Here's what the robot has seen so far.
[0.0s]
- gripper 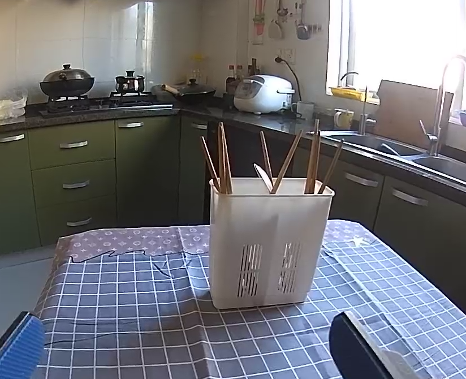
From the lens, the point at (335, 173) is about 3.9 feet away.
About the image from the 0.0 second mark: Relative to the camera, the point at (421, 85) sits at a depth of 4.5 feet.
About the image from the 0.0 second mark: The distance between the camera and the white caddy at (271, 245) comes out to 1.3 feet.
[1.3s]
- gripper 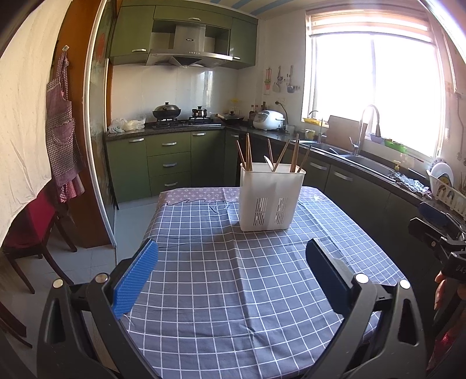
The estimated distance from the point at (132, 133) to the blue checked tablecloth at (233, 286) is 5.4 feet.
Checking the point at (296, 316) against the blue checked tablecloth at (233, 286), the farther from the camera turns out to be the blue checked tablecloth at (233, 286).
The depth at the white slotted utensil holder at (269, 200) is 1.3 feet.
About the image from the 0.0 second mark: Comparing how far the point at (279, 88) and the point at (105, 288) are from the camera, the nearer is the point at (105, 288).
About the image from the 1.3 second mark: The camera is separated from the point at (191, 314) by 0.8 feet.
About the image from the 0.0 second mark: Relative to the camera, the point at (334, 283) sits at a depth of 1.7 feet.
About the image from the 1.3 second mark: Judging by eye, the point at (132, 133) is 4.8 feet from the camera.
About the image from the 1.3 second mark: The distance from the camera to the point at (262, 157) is 4.9 feet.
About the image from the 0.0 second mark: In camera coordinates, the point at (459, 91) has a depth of 4.2 feet.
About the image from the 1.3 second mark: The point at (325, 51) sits 4.1 feet from the camera.
